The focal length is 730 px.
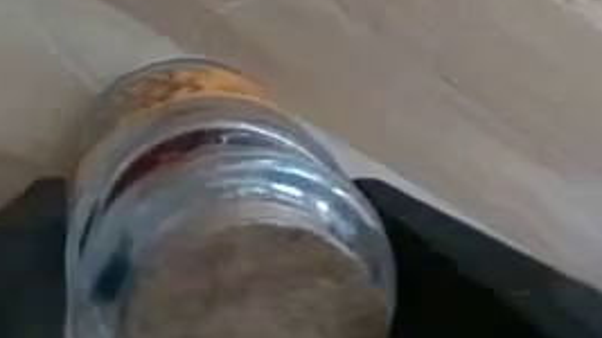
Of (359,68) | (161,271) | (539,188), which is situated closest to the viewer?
(161,271)

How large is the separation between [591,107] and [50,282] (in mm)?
118

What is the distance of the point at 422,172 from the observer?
154 mm

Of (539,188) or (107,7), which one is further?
(539,188)

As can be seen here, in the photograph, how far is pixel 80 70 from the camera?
0.123 m

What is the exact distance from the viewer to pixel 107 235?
0.268 feet

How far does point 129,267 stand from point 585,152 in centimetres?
11.6

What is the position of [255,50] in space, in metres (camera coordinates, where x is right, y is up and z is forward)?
(-0.008, 0.022, 0.133)

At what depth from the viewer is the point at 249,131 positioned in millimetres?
94

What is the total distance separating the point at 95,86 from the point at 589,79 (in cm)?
9.8

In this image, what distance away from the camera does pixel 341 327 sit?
0.085 meters

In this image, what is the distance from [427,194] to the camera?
0.155m

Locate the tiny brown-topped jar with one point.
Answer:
(235, 285)

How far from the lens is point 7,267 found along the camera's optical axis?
0.239 feet

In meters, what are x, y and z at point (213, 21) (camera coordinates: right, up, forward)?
(-0.016, 0.026, 0.128)

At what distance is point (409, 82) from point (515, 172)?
32mm

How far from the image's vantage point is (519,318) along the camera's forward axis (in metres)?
0.073

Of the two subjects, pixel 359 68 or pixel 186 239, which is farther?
pixel 359 68
